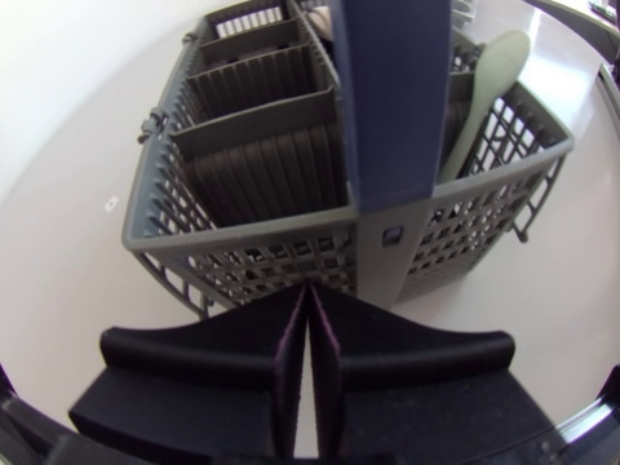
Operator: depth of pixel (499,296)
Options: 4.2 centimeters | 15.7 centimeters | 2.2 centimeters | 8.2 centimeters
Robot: 15.7 centimeters
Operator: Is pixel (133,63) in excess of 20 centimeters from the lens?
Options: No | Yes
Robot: Yes
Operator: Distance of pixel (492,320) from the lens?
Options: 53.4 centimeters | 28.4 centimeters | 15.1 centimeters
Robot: 15.1 centimeters
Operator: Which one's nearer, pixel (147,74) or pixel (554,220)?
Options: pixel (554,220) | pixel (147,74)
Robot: pixel (554,220)
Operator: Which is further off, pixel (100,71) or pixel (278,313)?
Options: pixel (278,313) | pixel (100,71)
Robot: pixel (100,71)
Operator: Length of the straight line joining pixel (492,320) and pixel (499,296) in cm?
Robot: 1.7 centimeters.
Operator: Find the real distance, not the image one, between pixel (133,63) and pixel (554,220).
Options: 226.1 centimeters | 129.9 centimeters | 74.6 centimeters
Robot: 74.6 centimeters
